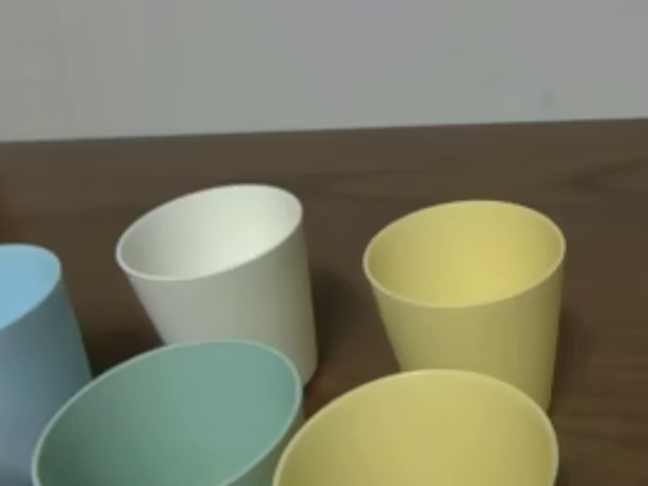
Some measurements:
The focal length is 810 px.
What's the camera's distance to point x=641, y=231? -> 17.4 inches.
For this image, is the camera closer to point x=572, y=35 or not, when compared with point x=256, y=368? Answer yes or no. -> No.
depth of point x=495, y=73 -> 23.1 inches.
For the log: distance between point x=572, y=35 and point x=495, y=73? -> 2.5 inches.
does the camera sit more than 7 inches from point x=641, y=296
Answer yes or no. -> Yes.
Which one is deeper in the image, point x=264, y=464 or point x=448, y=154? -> Point x=448, y=154.
